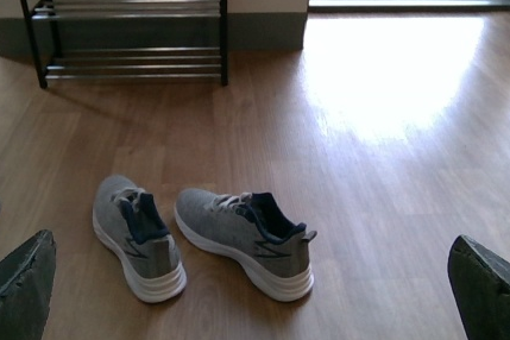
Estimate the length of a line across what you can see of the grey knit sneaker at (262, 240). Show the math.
Real size ≈ 25.5 cm
Endpoints: (189, 189), (313, 275)
Size in the image = √((313 − 189)² + (275 − 189)²) = 151 px
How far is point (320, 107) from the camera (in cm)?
117.6
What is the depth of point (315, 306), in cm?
69.1
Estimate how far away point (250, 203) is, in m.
0.718
